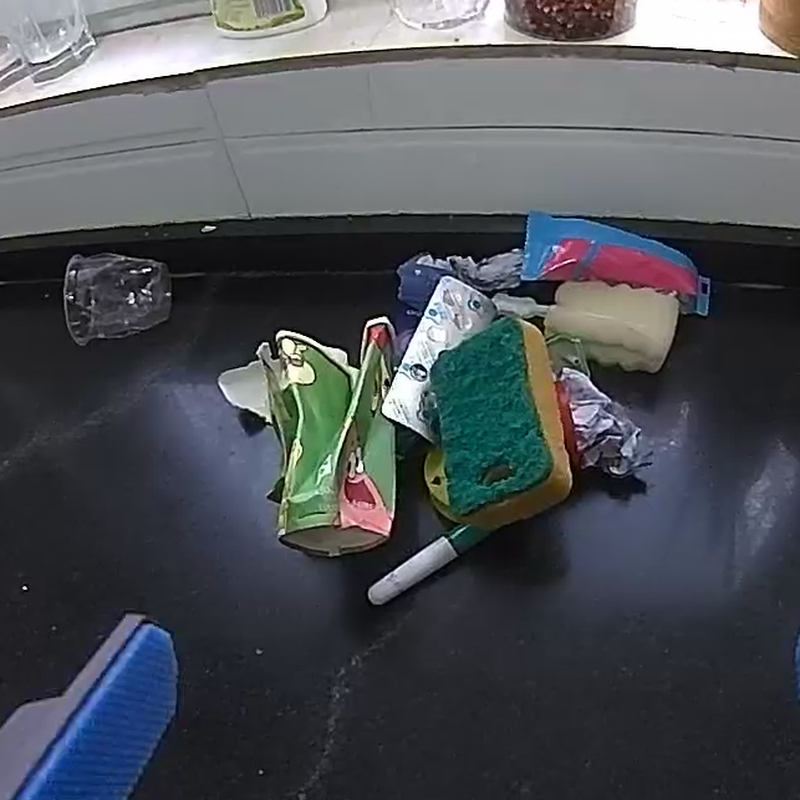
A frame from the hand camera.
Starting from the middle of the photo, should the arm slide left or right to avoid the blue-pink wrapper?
Left.
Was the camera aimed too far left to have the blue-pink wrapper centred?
Yes.
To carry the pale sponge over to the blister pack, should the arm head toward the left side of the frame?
Yes.
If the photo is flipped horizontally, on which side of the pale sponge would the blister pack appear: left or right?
Right.
